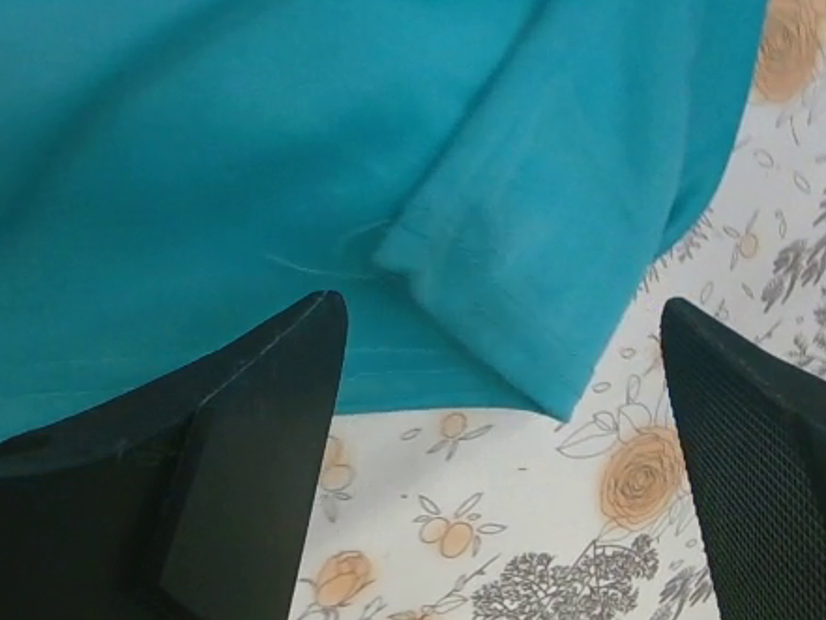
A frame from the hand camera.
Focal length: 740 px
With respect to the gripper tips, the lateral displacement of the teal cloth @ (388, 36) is 28 millimeters left.
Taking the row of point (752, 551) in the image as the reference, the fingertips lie above it.
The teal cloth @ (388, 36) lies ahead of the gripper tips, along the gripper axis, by 70 millimeters.
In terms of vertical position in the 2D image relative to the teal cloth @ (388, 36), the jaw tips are further down.
